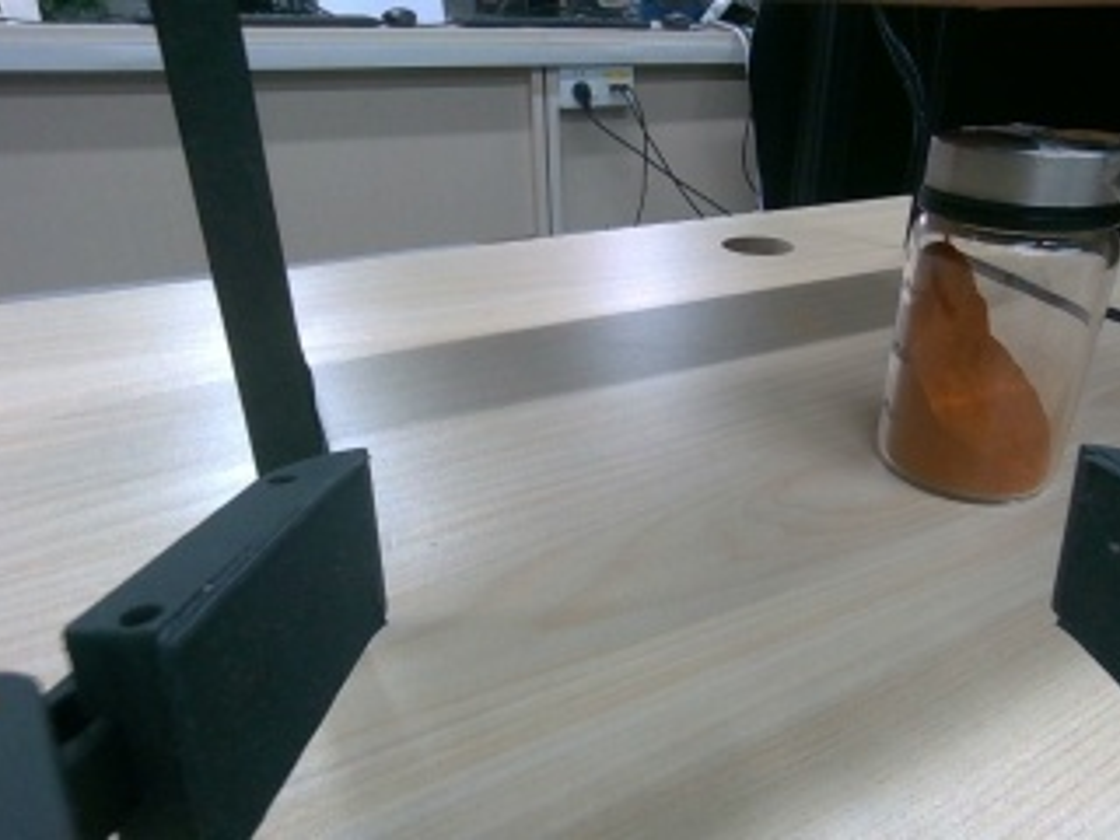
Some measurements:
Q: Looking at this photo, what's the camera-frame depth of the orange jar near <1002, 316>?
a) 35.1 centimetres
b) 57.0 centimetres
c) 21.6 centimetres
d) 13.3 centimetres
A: c) 21.6 centimetres
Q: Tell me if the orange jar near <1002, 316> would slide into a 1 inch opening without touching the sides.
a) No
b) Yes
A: a) No
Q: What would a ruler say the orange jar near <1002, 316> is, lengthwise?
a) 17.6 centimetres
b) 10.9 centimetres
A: b) 10.9 centimetres
